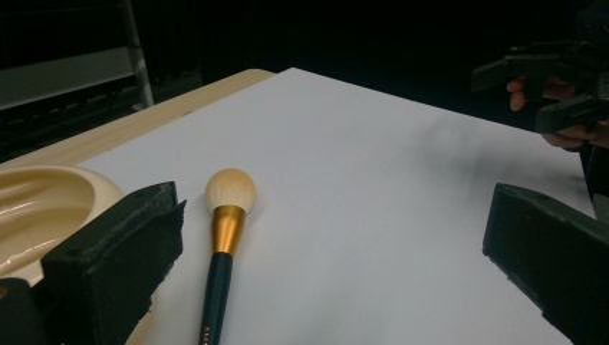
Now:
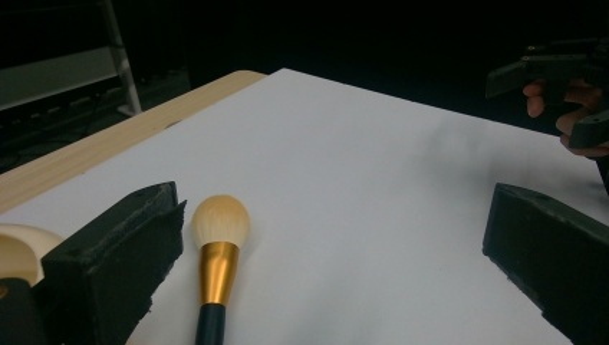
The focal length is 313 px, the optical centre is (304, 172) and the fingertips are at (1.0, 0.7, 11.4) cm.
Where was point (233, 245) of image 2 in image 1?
[241, 209]
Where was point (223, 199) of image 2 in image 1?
[233, 171]
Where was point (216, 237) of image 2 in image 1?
[227, 201]
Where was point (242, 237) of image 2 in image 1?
[248, 203]
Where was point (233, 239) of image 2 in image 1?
[241, 204]
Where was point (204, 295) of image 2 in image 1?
[215, 246]
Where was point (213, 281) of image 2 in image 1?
[223, 235]
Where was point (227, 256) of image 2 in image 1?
[236, 217]
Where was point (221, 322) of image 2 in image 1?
[229, 270]
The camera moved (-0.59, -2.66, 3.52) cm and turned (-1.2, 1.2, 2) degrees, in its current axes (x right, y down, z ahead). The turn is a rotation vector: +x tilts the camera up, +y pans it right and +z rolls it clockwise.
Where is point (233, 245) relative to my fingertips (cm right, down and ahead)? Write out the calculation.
Match in image 1: (241, 209)
Lens distortion: small
With the camera's turn undone = (241, 209) rotated by (1.2, -1.2, -2) degrees = (236, 205)
Disparity in y = 205 − 245 = -40 px
Pixels from centre = 205 − 172 = 33 px
Depth = (focal length × move down − pixels from centre × move ahead) / disparity = (313 × (-2.66) − 33 × 3.52) / (-40) = (-832.58 − 116.16) / (-40) = -948.74 / (-40) = 23.7 cm
Right of the camera = (x − centre x) × depth / focal length = (233 − 304) × 23.7 / 313 = -5.4 cm
Down from the camera = (y − centre y) × depth / focal length = (245 − 172) × 23.7 / 313 = 5.5 cm
Offset = (right, down, depth) − fingertips = (-5.4, 5.5, 23.7) − (1.0, 0.7, 11.4) = (-6.4, 4.8, 12.3) cm
If I closed now, would that point be between the fingertips? no
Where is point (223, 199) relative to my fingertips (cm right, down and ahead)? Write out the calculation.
Match in image 1: (233, 171)
Lens distortion: small
With the camera's turn undone = (233, 171) rotated by (1.2, -1.2, -2) degrees = (226, 167)
Disparity in y = 167 − 199 = -32 px
Pixels from centre = 167 − 172 = -5 px
Depth = (focal length × move down − pixels from centre × move ahead) / disparity = (313 × (-2.66) − (-5) × 3.52) / (-32) = (-832.58 − (-17.6)) / (-32) = -814.98 / (-32) = 25.5 cm
Right of the camera = (x − centre x) × depth / focal length = (223 − 304) × 25.5 / 313 = -6.6 cm
Down from the camera = (y − centre y) × depth / focal length = (199 − 172) × 25.5 / 313 = 2.2 cm
Offset = (right, down, depth) − fingertips = (-6.6, 2.2, 25.5) − (1.0, 0.7, 11.4) = (-7.6, 1.5, 14.1) cm
If I closed now, would that point be between the fingertips? no
